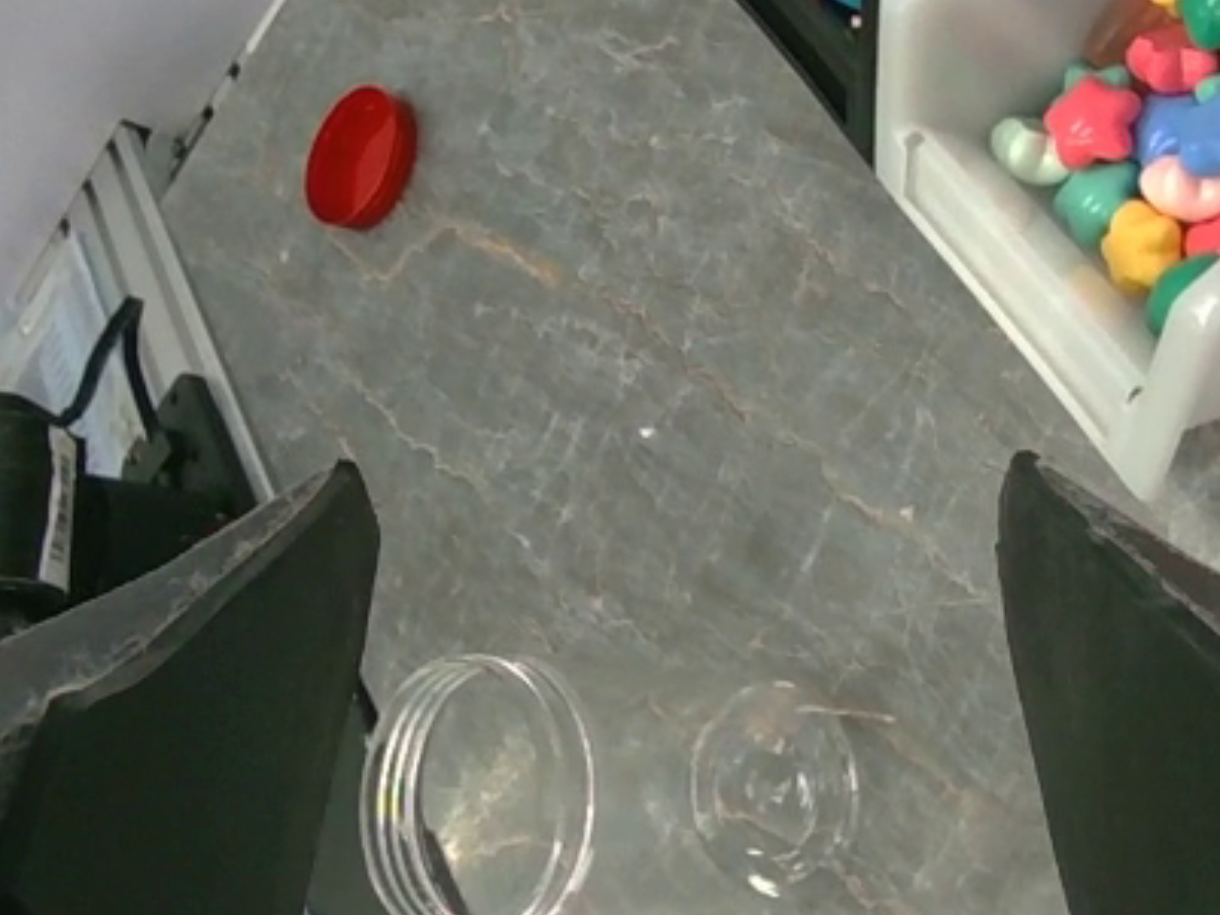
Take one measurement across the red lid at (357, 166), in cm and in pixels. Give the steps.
True size ~ 6.2 cm
Edges: (335, 223), (387, 93)
Size in the image = sqrt((387 - 335)**2 + (223 - 93)**2) = 140 px
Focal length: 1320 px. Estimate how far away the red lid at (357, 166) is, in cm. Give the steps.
Depth = focal length * true size / size in the image = 1320 * 6.2 / 140 = 58.5 cm
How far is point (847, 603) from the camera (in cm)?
37.5
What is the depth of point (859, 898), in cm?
35.1
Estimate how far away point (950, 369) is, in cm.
37.1
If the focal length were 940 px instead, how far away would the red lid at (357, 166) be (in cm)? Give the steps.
Depth = focal length * true size / size in the image = 940 * 6.2 / 140 = 41.6 cm
